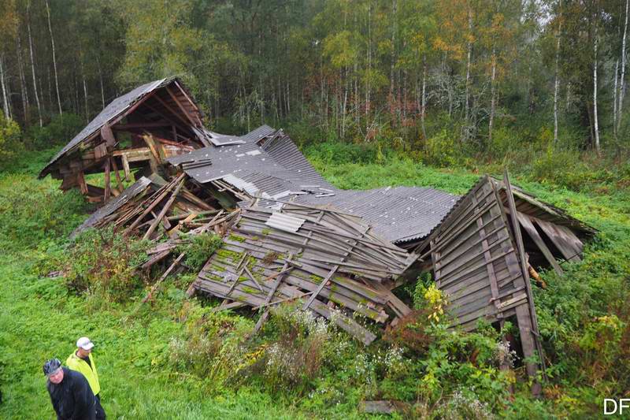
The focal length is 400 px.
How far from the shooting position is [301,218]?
8953mm

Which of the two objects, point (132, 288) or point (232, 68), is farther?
point (232, 68)

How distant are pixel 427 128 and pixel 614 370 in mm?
17879

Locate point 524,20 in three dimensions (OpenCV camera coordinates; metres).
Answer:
(11.21, -10.09, 21.33)

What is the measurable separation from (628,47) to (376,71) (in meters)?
11.8

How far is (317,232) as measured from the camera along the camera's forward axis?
8508 mm

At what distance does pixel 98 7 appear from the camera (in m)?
26.2

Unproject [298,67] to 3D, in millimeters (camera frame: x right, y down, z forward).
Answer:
(-1077, -9509, 26641)

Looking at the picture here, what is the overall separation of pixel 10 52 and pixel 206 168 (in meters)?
22.8

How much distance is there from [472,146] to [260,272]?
16.2m

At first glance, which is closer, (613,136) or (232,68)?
(613,136)

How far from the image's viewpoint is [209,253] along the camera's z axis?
31.0 feet

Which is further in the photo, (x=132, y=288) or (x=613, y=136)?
(x=613, y=136)

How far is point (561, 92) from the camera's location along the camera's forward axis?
21.8 metres

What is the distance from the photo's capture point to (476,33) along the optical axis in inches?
779

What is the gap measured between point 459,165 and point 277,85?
47.9 feet

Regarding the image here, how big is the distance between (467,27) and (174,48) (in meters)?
15.2

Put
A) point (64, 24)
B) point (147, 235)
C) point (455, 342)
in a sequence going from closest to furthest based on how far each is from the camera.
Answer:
point (455, 342), point (147, 235), point (64, 24)

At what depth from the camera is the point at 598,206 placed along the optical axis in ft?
42.0

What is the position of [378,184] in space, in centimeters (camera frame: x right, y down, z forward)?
(261, -104, 1647)

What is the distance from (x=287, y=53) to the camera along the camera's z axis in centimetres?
2581

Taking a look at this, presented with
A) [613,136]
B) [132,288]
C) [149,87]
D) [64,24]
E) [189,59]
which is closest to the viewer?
[132,288]

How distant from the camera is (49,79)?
28.6 meters
